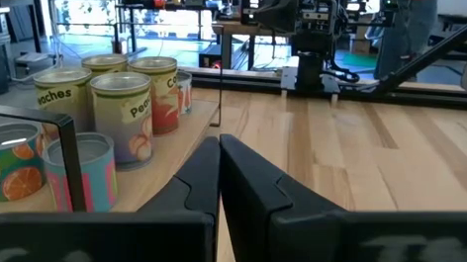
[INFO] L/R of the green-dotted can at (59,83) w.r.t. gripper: left
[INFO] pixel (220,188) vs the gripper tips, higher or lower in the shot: lower
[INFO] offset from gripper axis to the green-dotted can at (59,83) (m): 0.152 to the left, 0.056 down
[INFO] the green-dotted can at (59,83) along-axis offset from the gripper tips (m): 0.240
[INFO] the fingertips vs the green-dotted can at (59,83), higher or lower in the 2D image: lower
